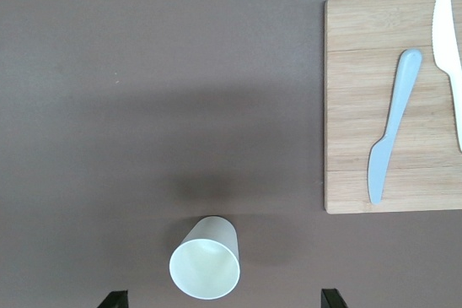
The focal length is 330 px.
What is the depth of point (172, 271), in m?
0.36
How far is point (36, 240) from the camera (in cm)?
44.5
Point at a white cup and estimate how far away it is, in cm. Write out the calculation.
Location: (204, 263)
Opposite edges: (185, 292), (234, 231)
Size in the image = sqrt((234 - 185)^2 + (292 - 231)^2) = 78 px
Physical size ≈ 8.9 cm
Distance from the camera = focal length * physical size / size in the image = 330 * 8.9 / 78 = 37.7 cm
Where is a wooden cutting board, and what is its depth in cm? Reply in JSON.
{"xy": [371, 29], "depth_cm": 33.7}
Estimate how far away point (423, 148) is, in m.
0.37
